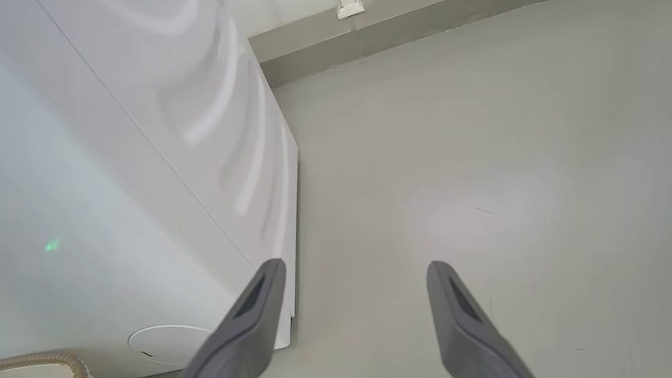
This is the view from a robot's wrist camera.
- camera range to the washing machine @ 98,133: 22.1 cm
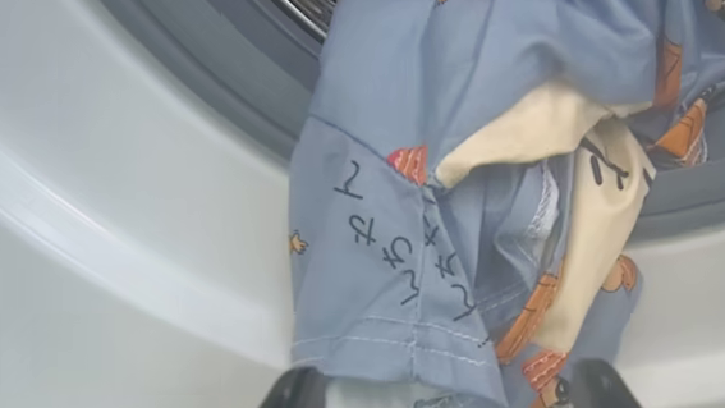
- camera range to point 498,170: 17.8 cm
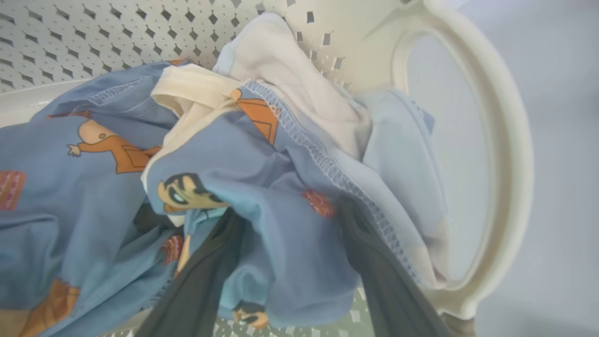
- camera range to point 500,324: 29.1 cm
